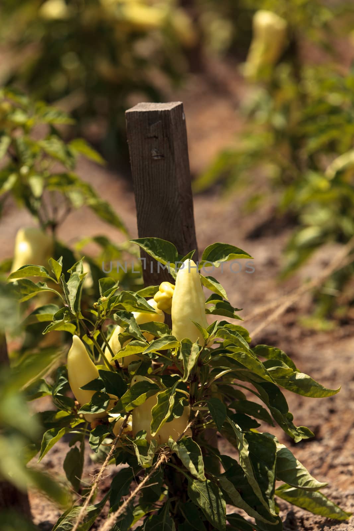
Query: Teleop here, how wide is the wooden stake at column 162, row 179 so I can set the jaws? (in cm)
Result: around 5.6 cm
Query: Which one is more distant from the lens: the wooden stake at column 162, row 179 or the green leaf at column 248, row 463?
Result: the wooden stake
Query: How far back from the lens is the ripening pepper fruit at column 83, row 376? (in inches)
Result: around 31.3 in
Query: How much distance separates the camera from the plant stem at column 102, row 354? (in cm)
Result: around 80.3 cm
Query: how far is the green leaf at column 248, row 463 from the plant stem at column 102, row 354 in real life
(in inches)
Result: around 6.8 in
